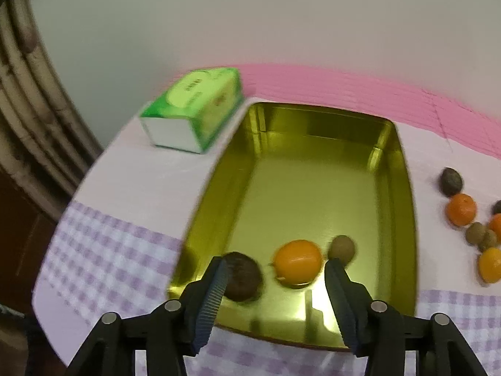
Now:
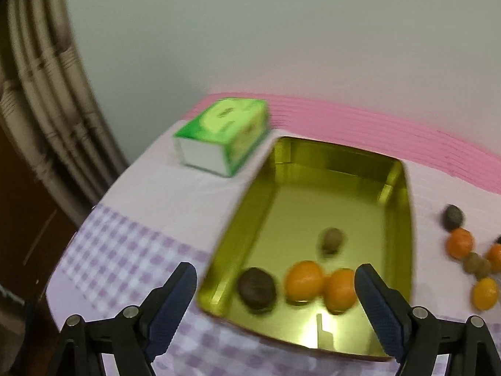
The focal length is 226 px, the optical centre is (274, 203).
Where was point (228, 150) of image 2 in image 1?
[197, 124]
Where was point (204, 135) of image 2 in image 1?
[170, 111]
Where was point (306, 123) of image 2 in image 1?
[283, 89]
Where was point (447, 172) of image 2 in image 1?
[440, 133]
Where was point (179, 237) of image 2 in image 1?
[150, 226]
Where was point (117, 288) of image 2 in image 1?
[96, 289]
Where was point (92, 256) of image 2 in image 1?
[70, 259]
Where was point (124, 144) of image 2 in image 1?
[100, 135]
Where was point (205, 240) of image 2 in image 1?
[178, 226]
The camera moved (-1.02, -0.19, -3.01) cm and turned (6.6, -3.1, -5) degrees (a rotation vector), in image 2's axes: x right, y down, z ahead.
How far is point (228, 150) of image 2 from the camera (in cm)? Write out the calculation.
Same point in image 1: (197, 124)
Lens distortion: too large to triangulate
Depth ≈ 29.0 cm
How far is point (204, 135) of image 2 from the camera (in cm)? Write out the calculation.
Same point in image 1: (170, 111)
Lens distortion: too large to triangulate
Depth ≈ 28.7 cm
